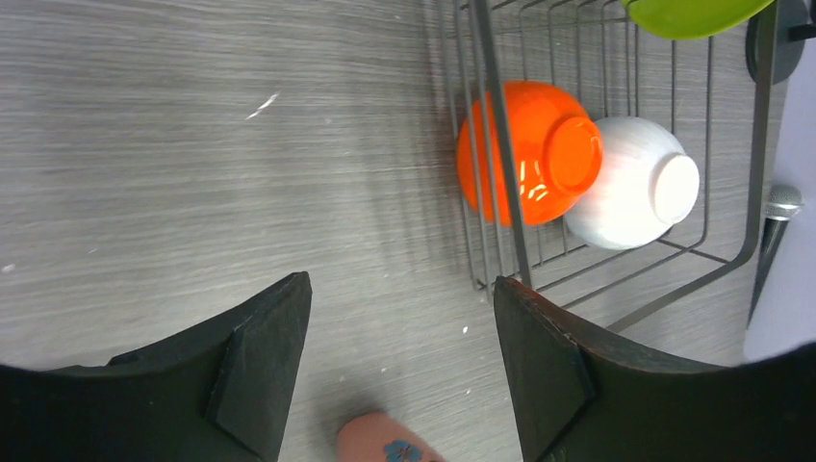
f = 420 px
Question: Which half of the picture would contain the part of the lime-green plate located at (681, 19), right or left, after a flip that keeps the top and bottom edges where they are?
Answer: left

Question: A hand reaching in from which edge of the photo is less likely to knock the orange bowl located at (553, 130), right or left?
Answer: left

